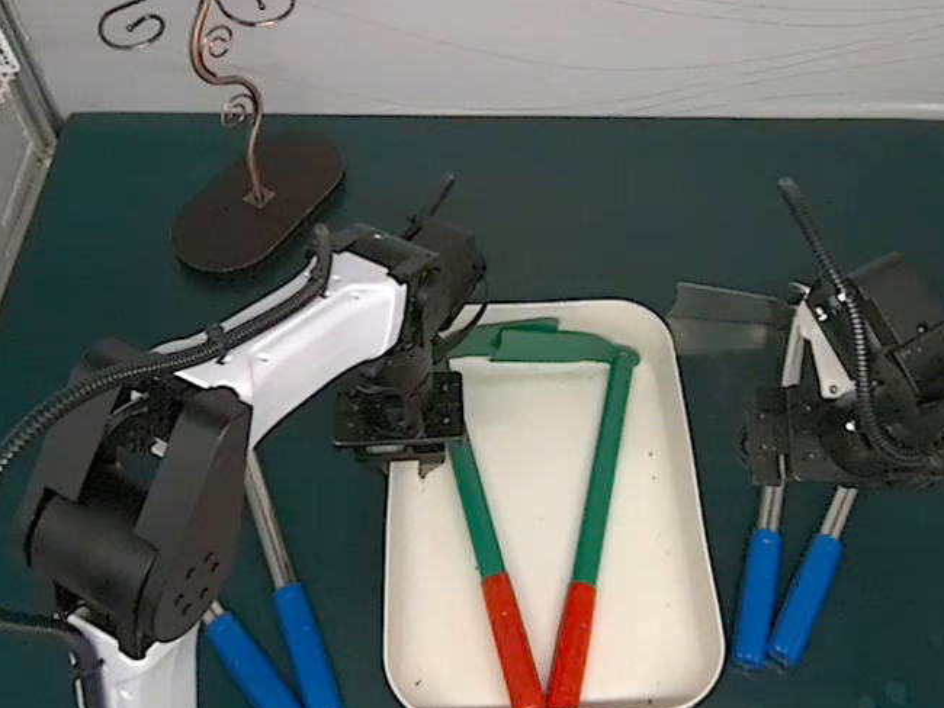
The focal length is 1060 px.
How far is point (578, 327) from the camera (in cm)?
101.3
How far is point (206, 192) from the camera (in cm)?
115.5
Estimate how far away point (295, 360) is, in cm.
58.7
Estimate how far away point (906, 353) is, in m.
0.608
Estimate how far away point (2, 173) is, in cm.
121.6
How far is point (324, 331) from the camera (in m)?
0.615
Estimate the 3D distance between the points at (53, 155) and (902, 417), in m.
0.990
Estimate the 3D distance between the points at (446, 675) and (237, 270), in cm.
46.5
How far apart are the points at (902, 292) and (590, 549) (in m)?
0.401
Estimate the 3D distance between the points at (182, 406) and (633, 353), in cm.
55.1
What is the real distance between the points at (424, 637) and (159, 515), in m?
0.413
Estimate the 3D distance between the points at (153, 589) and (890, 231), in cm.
89.4
